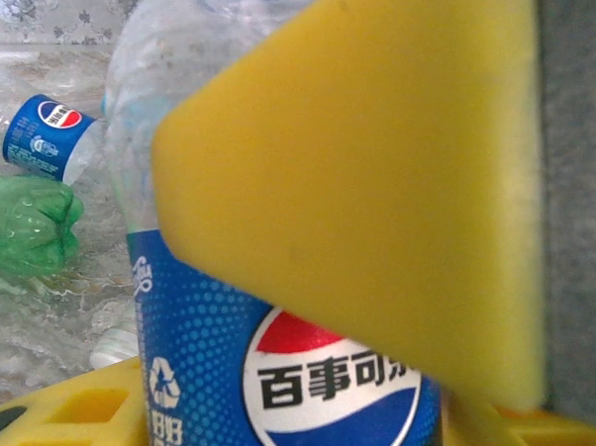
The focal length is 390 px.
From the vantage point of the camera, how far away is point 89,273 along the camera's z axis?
0.274m

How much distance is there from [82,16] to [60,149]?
0.822ft

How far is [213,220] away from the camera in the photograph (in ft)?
0.156

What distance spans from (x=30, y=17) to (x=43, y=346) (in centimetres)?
35.5

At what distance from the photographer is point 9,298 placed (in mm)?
245

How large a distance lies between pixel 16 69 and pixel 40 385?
0.991 feet

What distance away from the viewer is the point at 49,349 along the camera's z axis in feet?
0.775

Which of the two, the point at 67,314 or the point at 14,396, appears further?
the point at 67,314

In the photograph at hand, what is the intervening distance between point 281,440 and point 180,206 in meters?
0.032

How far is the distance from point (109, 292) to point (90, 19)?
1.118 ft

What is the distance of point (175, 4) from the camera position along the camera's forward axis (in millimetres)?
52

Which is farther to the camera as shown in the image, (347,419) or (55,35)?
(55,35)

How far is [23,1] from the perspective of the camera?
0.387 metres

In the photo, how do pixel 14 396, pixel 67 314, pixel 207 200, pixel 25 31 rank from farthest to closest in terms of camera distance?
pixel 25 31
pixel 67 314
pixel 14 396
pixel 207 200

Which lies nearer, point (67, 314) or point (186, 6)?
point (186, 6)

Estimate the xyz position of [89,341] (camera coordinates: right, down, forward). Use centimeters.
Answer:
(-13.3, 7.6, 24.7)

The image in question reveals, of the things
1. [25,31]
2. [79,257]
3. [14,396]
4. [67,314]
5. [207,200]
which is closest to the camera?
[207,200]

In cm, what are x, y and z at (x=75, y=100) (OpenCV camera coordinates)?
(-21.3, -11.8, 37.0)

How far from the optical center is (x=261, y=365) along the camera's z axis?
48 millimetres

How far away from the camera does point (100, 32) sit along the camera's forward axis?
0.454m

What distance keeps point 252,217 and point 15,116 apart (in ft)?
0.966

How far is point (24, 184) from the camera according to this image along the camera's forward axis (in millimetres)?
226

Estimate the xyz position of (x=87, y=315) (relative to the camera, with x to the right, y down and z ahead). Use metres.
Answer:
(-0.139, 0.062, 0.256)
